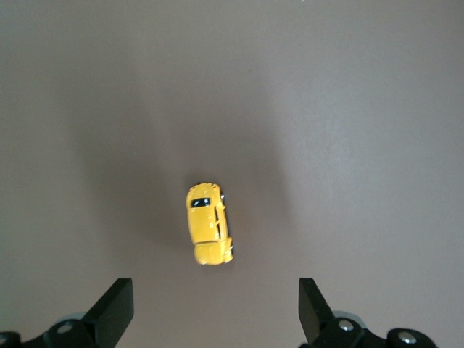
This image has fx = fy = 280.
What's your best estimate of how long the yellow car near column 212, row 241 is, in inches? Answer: 4.1 in
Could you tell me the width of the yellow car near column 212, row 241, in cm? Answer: 4.5 cm
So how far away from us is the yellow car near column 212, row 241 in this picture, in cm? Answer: 33.7 cm
